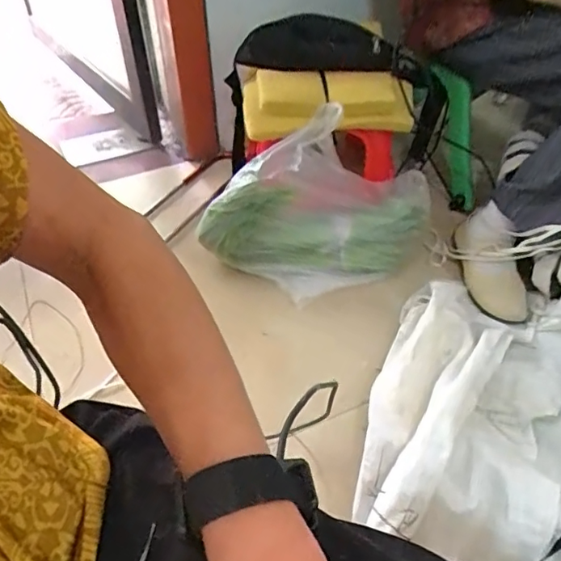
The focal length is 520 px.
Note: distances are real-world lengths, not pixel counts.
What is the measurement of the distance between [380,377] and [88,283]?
498 millimetres

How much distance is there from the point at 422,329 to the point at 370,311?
170mm

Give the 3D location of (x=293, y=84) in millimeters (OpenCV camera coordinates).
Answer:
(22, -350, 927)

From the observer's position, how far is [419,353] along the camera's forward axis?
0.707 meters

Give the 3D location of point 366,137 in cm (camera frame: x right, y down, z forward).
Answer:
(15.9, -26.4, 96.0)

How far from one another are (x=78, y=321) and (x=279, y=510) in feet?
2.421

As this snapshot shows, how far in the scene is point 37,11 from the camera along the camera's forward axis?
1.665 m

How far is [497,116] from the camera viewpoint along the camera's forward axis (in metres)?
1.175

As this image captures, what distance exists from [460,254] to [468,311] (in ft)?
0.491

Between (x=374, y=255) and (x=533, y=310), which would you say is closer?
(x=533, y=310)

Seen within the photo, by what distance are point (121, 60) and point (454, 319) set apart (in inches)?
37.30

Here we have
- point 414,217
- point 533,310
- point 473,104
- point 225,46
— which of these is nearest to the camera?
point 533,310

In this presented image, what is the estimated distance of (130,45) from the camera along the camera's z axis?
113.7cm

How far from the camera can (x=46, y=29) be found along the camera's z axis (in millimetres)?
1633

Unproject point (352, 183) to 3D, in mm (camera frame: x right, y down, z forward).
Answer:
(128, -172, 927)

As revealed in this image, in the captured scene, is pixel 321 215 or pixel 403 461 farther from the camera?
pixel 321 215

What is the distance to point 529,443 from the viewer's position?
711 millimetres

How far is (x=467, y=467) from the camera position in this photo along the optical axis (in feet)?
2.097

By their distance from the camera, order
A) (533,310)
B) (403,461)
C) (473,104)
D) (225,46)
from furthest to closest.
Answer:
(473,104)
(225,46)
(533,310)
(403,461)

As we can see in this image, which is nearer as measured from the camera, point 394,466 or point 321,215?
point 394,466

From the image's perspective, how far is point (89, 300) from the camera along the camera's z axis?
0.286 m

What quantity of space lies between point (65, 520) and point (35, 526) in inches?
0.64

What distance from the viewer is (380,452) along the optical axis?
629 millimetres
